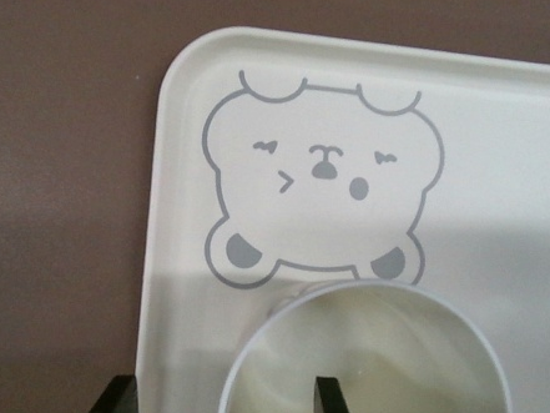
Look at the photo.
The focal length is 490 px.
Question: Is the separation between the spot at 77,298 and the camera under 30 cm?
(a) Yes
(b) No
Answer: (a)

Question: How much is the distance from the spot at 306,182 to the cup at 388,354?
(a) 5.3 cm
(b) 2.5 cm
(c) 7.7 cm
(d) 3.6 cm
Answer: (c)

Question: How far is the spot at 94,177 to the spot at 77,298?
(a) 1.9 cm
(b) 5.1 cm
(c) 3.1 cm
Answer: (b)

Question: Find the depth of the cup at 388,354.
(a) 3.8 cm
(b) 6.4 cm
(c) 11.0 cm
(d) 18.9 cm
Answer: (d)

